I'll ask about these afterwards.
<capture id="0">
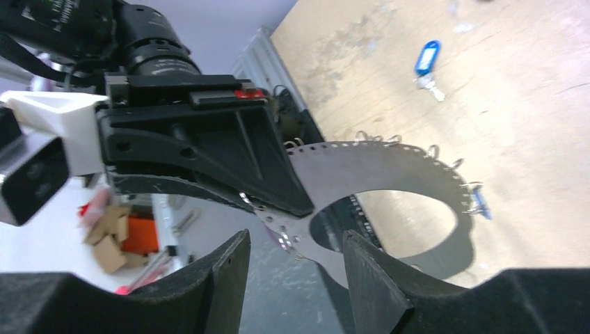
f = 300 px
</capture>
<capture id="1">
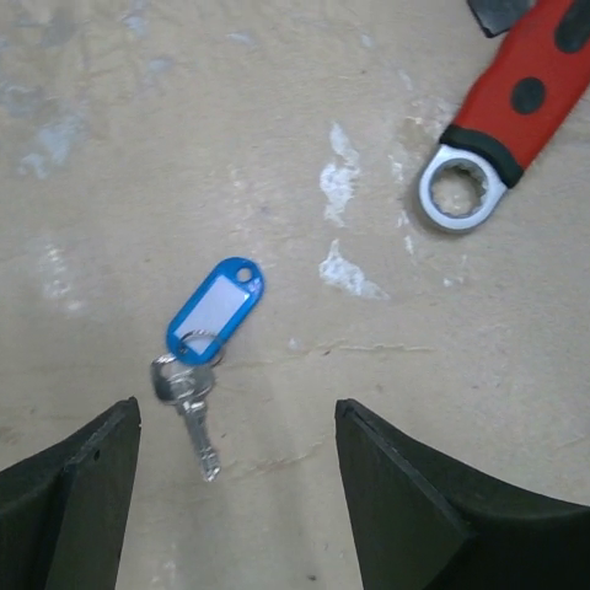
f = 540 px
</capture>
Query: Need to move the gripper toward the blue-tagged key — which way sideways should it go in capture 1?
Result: left
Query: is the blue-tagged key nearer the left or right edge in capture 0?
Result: right
